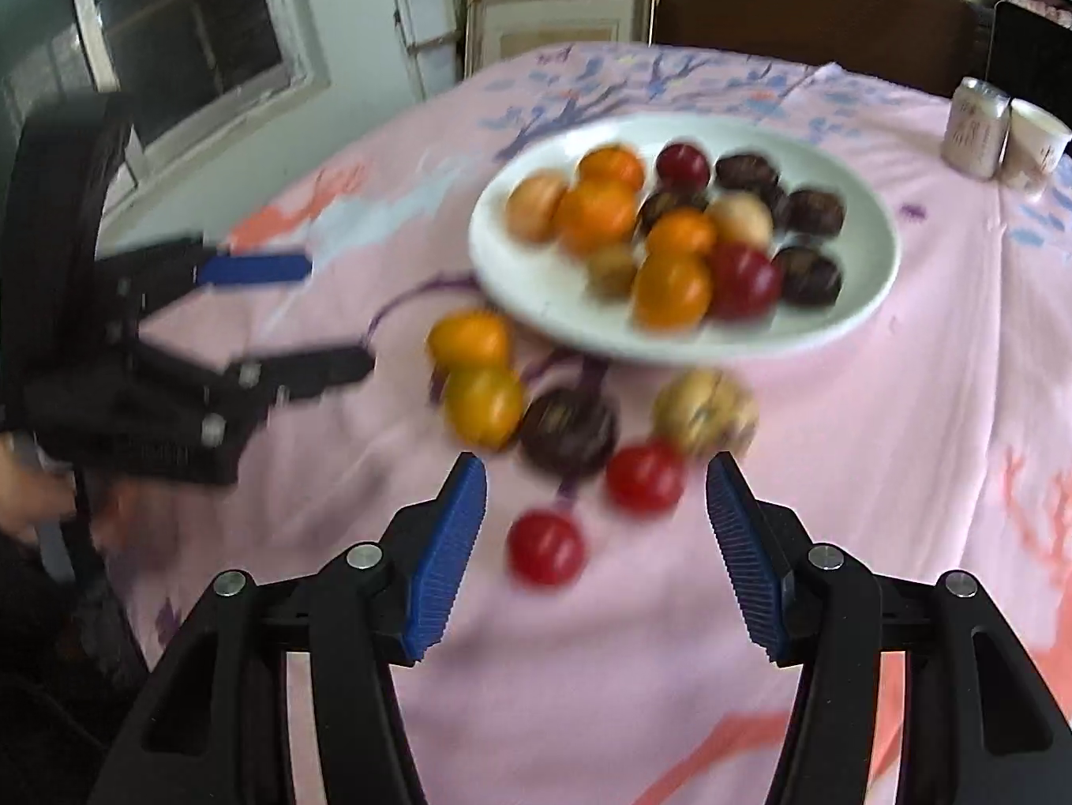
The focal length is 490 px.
After flipping this image so top swaps with bottom, is the white plate at 871,268 on the left or right?
right

Imagine wiping the image blank with a sideways stroke beginning at the left border. Does the tan fruit at 703,414 vanish ahead of the centre point?
no

